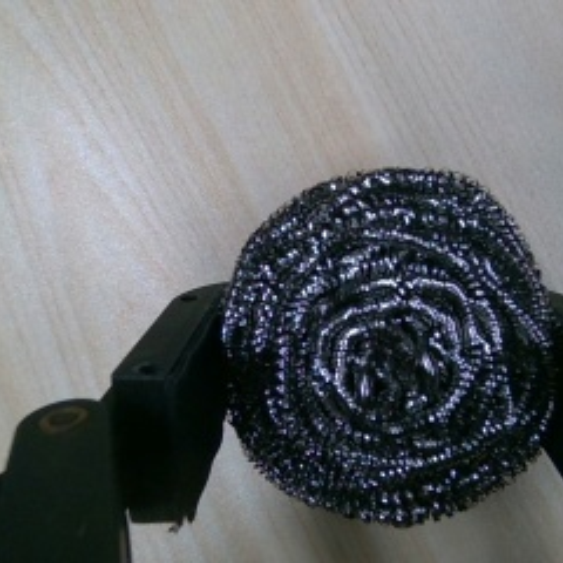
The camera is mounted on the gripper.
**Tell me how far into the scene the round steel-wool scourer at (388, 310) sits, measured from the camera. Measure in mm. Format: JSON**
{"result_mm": 73}

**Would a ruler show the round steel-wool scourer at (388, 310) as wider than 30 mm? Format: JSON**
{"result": true}

